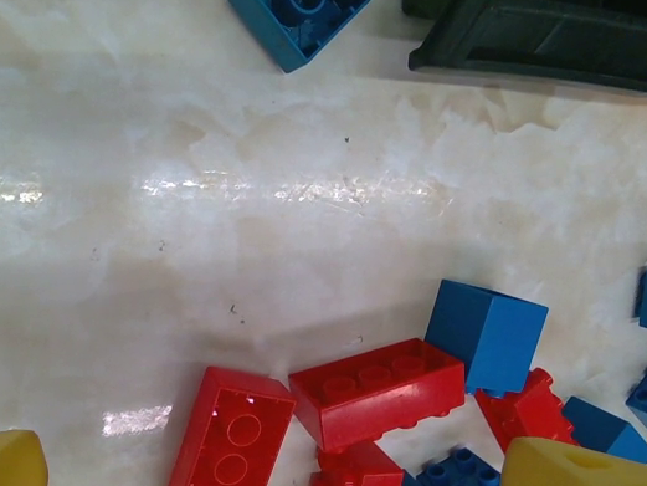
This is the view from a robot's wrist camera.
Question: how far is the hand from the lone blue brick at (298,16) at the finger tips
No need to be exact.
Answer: 13cm

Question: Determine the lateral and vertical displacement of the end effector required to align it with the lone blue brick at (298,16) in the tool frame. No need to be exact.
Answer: right 1cm, then up 8cm

